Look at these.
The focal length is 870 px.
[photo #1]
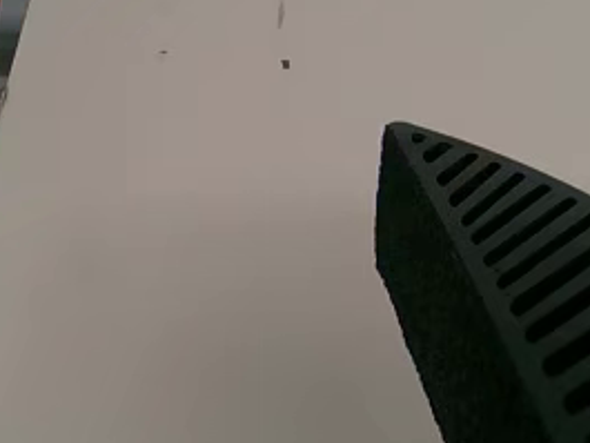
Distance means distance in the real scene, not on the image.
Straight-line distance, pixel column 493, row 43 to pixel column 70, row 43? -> 7.9 in
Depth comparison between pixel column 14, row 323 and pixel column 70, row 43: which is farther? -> Pixel column 70, row 43
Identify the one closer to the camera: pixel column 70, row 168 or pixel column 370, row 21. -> Pixel column 70, row 168
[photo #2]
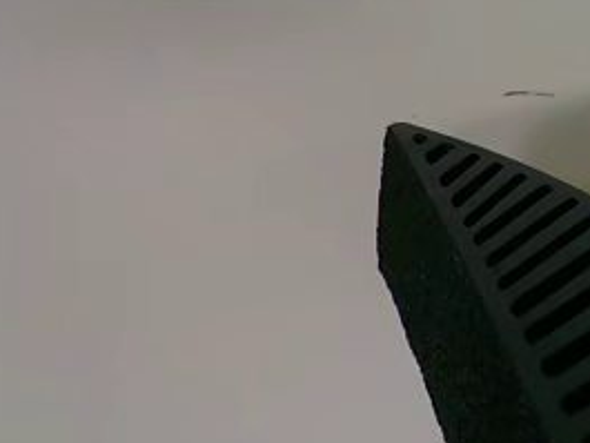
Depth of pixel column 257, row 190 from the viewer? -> 12.9 in
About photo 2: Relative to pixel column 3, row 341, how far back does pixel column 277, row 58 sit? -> 1.8 in
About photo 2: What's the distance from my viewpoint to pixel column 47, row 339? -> 11.7 in
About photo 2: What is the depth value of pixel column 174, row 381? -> 12.1 in
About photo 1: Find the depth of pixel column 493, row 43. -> 16.6 in
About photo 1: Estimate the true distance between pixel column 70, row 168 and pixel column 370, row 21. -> 6.5 in
